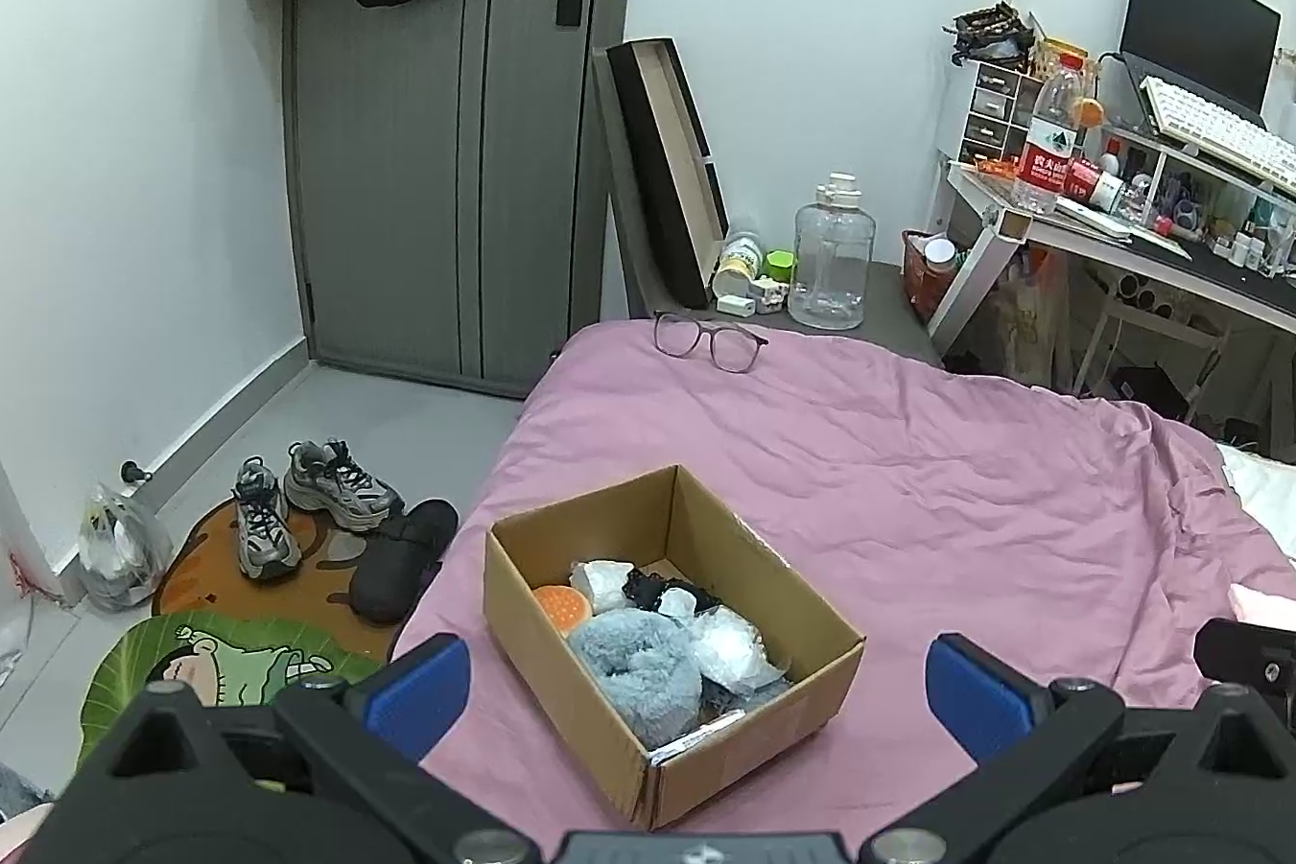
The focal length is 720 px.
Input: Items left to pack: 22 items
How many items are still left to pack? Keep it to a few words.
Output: 22 items
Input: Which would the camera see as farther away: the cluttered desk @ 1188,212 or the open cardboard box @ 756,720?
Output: It would be the cluttered desk.
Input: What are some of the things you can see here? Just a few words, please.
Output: Box, bed, shoes, glasses, desk, keyboard, door
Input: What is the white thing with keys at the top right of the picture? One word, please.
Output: Keyboard
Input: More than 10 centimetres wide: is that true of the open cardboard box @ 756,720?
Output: yes
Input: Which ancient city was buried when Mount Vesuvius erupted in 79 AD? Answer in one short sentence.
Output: Pompeii was buried by the eruption of Mount Vesuvius.
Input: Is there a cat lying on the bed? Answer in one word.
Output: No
